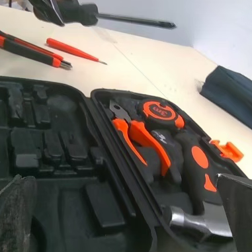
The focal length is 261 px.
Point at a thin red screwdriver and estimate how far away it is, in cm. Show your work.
Position in the image: (73, 50)
Opposite edges: (46, 40), (105, 64)
Apparent size = sqrt((105 - 46)**2 + (64 - 40)**2) = 64 px
True size ~ 12.3 cm
Distance from the camera = focal length * true size / apparent size = 261 * 12.3 / 64 = 50.2 cm
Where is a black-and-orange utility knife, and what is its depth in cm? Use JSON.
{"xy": [24, 47], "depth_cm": 42.8}
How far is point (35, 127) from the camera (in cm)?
28.0
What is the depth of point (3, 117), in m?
0.27
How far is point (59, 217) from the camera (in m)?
0.19
